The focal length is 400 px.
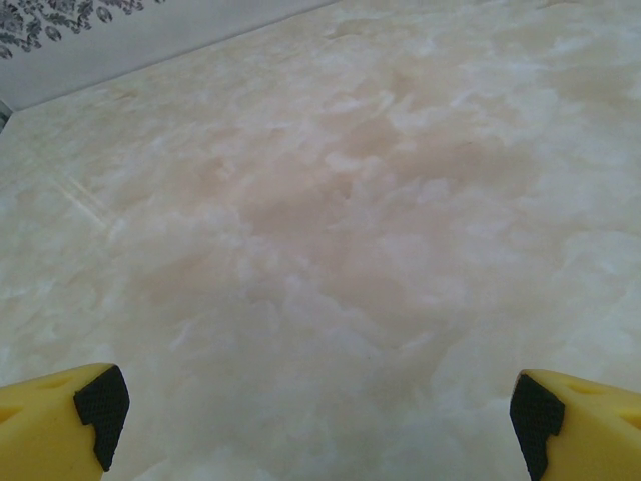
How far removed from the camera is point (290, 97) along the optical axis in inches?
11.80

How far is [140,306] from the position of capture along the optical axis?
0.730 feet

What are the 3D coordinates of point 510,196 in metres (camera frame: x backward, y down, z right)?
(-0.199, -0.024, 0.100)

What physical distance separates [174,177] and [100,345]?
124 mm

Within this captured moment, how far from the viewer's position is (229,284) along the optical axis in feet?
0.705

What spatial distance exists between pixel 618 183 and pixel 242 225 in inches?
7.75

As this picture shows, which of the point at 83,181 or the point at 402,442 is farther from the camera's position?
the point at 83,181

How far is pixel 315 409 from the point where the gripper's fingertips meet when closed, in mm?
80

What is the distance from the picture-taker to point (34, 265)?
26.8 centimetres

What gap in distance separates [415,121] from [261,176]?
10.4 centimetres

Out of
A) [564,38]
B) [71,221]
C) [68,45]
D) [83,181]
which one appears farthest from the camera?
[68,45]

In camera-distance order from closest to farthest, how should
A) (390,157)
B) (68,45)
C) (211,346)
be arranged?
(211,346), (390,157), (68,45)

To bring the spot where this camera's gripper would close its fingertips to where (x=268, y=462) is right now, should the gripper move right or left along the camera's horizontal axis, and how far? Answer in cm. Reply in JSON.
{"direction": "left", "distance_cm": 1.9}

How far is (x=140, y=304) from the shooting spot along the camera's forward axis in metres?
0.223

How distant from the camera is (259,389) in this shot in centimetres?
17.7

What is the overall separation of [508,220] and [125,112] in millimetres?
331

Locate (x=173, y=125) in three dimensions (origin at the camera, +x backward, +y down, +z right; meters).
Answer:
(-0.322, -0.097, -0.115)

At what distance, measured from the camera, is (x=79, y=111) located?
1.255ft

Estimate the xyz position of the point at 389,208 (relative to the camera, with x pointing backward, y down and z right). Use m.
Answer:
(-0.216, -0.019, 0.041)

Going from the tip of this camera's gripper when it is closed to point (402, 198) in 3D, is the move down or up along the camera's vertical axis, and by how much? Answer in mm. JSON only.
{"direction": "up", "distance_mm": 59}

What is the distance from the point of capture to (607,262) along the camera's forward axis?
0.168m

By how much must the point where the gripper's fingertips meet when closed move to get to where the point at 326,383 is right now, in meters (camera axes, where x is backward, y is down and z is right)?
(-0.077, 0.026, 0.004)

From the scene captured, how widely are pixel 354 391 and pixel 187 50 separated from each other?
1.239 ft

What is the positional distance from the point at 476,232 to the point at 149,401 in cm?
17.8

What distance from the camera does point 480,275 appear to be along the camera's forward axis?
7.10 inches

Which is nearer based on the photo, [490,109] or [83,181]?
[490,109]

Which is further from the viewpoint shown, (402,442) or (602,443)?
(402,442)
